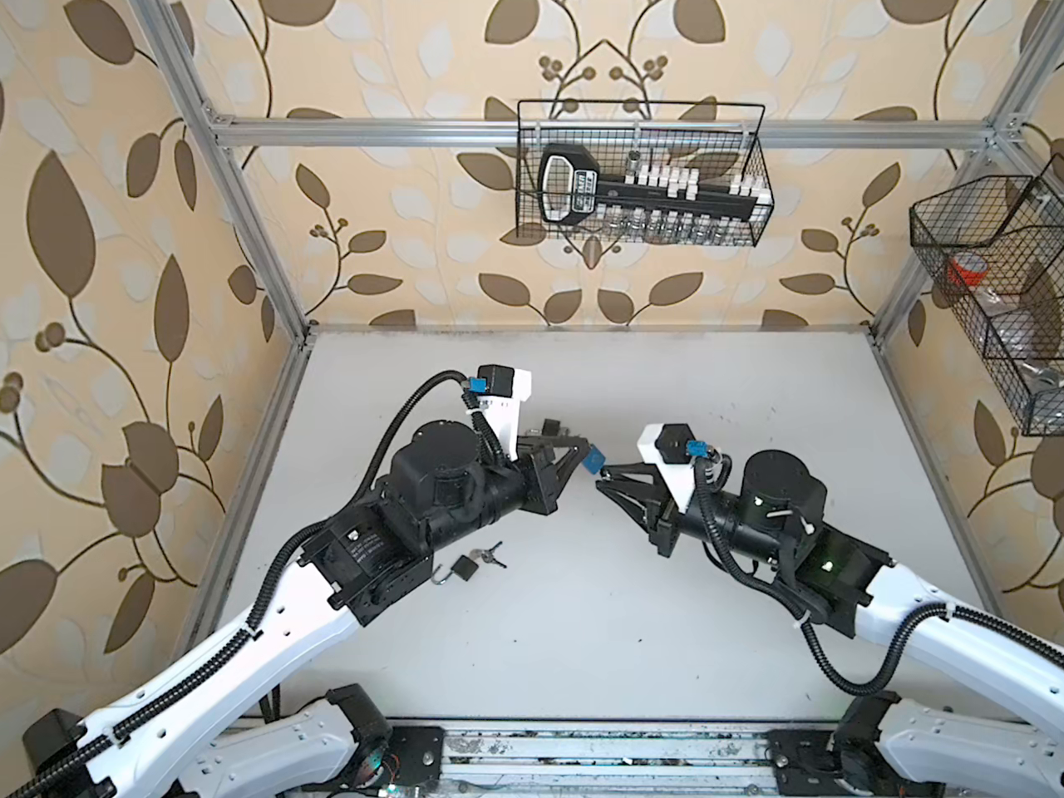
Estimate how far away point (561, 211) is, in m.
0.906
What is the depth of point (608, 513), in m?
0.680
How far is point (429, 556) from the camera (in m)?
0.502
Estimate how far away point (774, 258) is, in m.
1.139
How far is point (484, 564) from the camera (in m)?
0.921
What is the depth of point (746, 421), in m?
1.088
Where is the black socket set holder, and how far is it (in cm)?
(573, 186), 85.8 cm
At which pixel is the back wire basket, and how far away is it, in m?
(588, 173), 0.840 m
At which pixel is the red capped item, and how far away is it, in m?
(967, 268), 0.895 m
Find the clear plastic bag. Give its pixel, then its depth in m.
(1059, 402), 0.648 m
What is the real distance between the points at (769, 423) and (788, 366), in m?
0.188
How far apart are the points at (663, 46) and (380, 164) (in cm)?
47.4
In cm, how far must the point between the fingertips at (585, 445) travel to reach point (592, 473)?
3.2
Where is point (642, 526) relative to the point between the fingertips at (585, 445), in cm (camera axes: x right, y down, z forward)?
6.2, 8.7, 0.1
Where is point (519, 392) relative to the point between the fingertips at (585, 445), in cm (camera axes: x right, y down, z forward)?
-6.8, -5.8, -6.1
